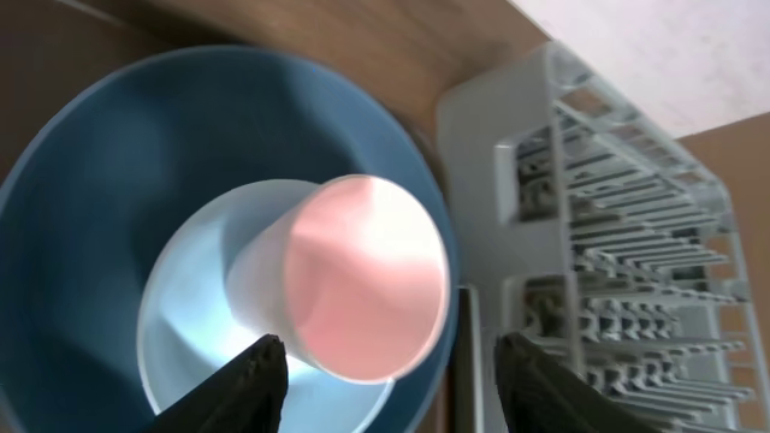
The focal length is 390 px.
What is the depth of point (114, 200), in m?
0.15
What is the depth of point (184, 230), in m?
0.18
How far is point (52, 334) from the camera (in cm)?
12.7
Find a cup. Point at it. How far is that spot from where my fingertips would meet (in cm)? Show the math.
Where the fingertips would meet: pixel (383, 355), depth ≈ 9.5 cm
Cup: pixel (362, 283), depth ≈ 15.6 cm
Ahead = object depth − fingertip depth = 15.6 − 9.5 = 6.1 cm
Right of the fingertips ≈ -0.9 cm
Down from the fingertips ≈ -0.8 cm
Straight-line distance = √(ahead² + right² + down²) = √(6.1² + (-0.9)² + (-0.8)²) = 6.2 cm
